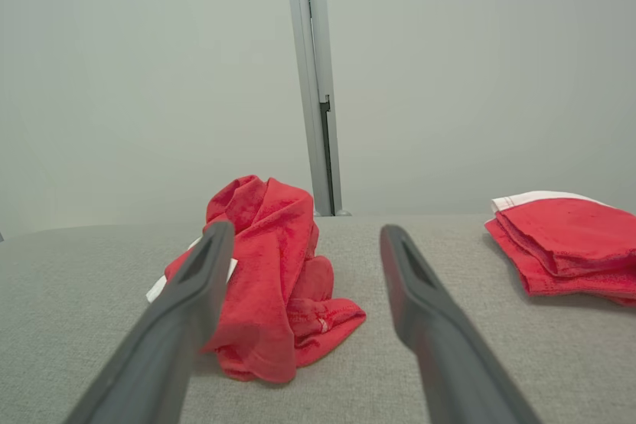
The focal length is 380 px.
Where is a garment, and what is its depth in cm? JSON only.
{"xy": [283, 325], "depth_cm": 25.0}
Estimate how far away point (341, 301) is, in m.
0.321
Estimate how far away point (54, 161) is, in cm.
97.2
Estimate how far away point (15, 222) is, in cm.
108.8
